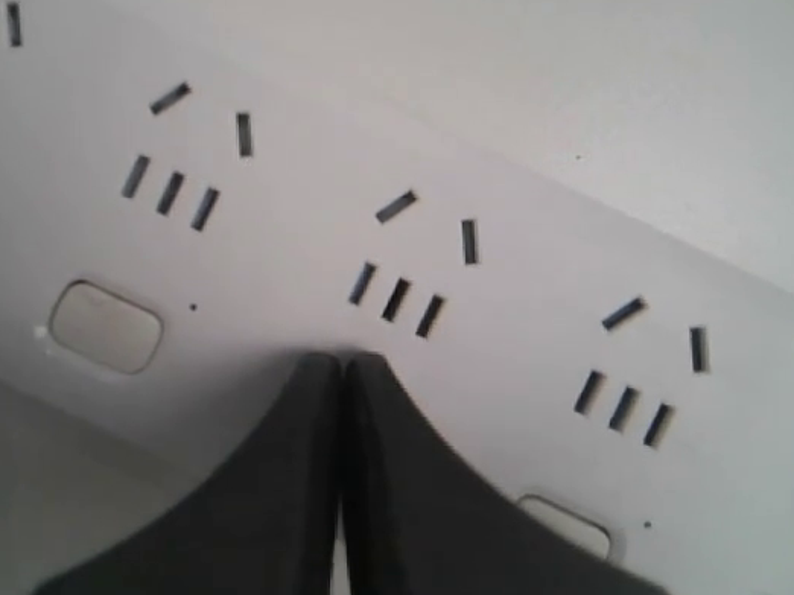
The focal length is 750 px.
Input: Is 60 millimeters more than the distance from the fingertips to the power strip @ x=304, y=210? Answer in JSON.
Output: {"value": true}
